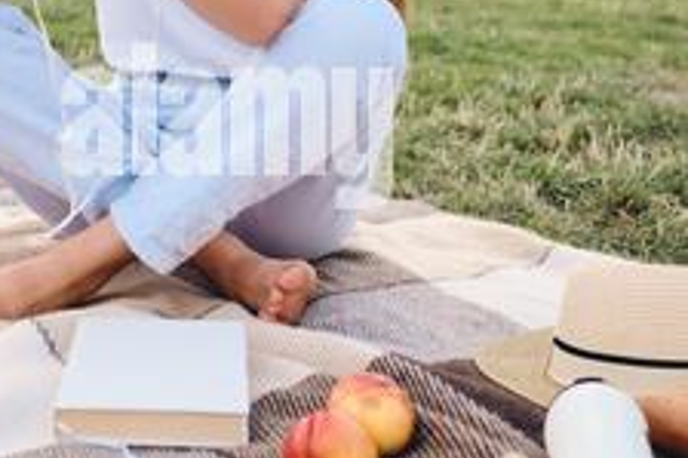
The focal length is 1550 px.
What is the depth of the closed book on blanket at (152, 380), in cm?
156.8
